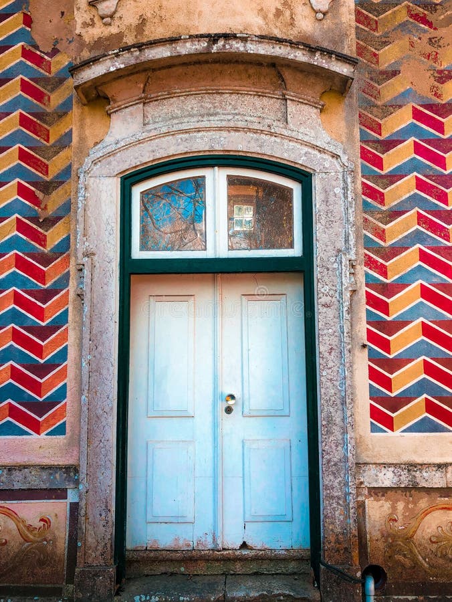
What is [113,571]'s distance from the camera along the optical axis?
4.46 meters

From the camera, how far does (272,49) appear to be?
4762 mm

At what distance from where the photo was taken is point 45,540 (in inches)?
182

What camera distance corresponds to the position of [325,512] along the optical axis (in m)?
4.50

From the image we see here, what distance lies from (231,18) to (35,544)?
15.1ft

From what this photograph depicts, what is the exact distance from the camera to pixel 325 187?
4.86m

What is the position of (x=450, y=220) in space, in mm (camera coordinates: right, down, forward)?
(1868, -669, 4863)

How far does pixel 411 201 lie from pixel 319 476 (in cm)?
237

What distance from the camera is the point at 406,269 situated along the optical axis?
4.81 meters

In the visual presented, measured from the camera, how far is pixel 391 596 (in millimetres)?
4457

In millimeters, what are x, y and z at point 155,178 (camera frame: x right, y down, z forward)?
(-603, -1049, 5008)

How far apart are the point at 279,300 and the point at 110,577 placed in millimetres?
2555

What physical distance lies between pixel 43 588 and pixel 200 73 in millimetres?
4335

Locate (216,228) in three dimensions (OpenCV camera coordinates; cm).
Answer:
(-8, -61, 493)

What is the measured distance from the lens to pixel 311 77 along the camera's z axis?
491 cm

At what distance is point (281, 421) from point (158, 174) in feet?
7.61

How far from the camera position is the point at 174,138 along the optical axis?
491cm

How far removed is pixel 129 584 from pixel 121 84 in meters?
4.04
